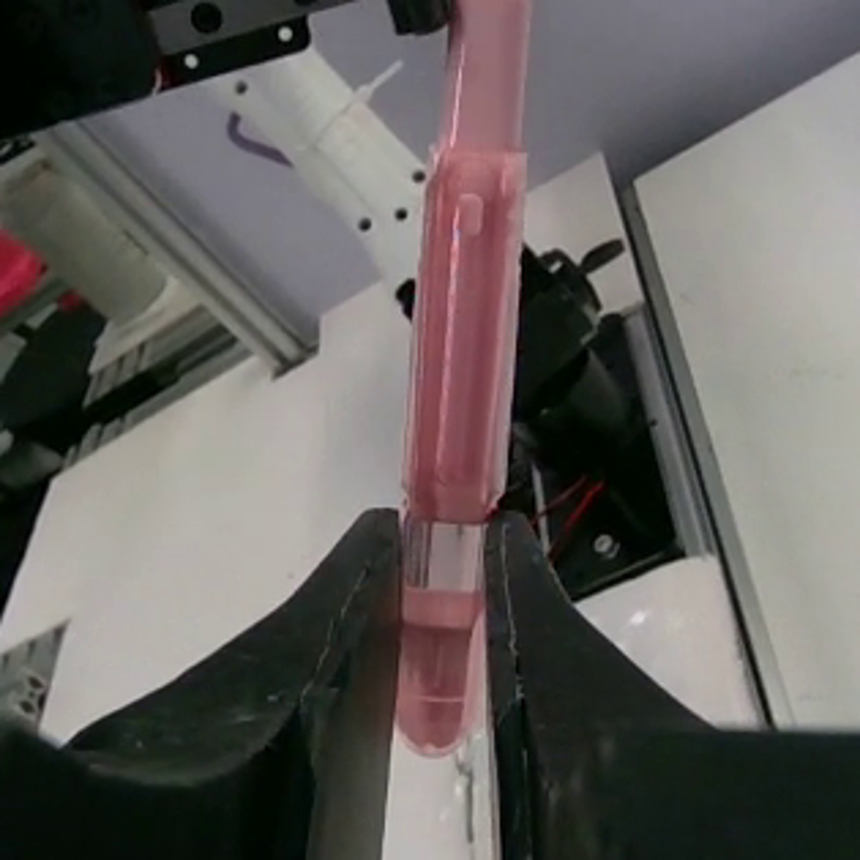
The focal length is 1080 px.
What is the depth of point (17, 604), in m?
0.890
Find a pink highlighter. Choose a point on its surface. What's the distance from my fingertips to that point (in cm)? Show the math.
Where the fingertips would meet: at (443, 534), depth ≈ 14.9 cm
Pink highlighter: at (470, 260), depth ≈ 13.2 cm
Forward = object depth − fingertip depth = 13.2 − 14.9 = -1.7 cm
Right of the fingertips ≈ 0.4 cm
Down from the fingertips ≈ -3.6 cm
Distance = √(forward² + right² + down²) = √((-1.7)² + 0.4² + (-3.6)²) = 4.0 cm
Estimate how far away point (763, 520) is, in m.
0.517
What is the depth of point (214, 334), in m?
1.024
